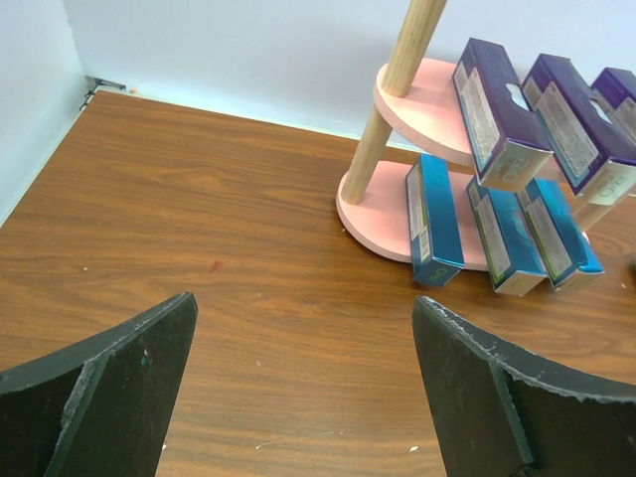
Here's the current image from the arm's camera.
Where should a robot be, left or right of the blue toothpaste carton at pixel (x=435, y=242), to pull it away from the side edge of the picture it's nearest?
left

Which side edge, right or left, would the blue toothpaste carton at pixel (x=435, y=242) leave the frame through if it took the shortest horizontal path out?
right

